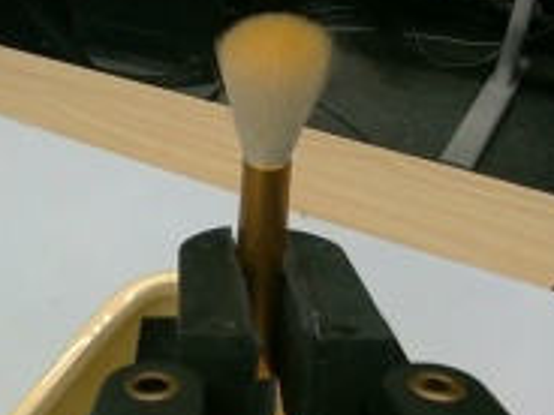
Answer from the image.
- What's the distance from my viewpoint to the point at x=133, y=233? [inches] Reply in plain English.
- The camera sees the point at x=133, y=233 at a depth of 13.5 in.
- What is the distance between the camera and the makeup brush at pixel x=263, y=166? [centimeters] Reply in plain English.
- Seen from the camera, the makeup brush at pixel x=263, y=166 lies at a depth of 8.9 cm.
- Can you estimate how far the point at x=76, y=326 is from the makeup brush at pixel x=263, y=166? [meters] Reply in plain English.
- The real-world distance between the makeup brush at pixel x=263, y=166 and the point at x=76, y=326 is approximately 0.231 m.
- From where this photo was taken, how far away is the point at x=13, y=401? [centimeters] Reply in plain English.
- The point at x=13, y=401 has a depth from the camera of 26.0 cm.
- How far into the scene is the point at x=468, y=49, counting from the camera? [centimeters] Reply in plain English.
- Seen from the camera, the point at x=468, y=49 lies at a depth of 184.1 cm.
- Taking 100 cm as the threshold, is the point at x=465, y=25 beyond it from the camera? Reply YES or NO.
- YES
